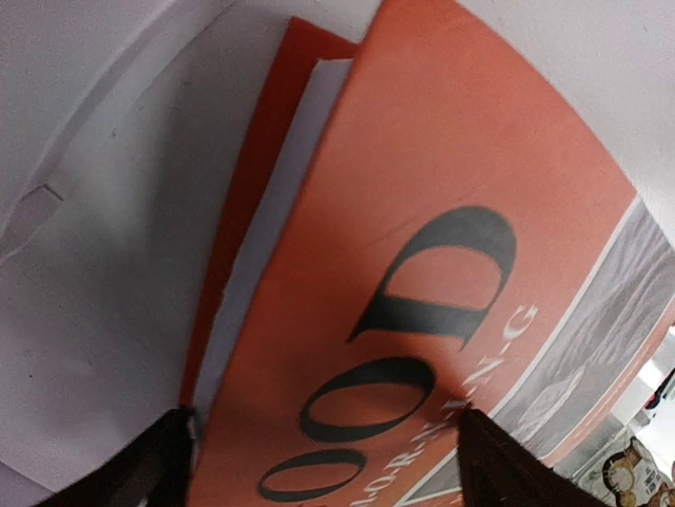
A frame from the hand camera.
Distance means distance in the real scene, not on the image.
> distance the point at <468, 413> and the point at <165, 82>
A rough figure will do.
About 11 centimetres apart.
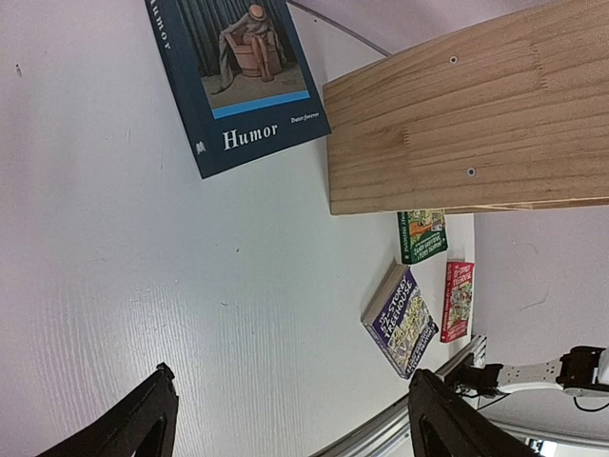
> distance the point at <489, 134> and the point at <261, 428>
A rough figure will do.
About 44 centimetres apart.
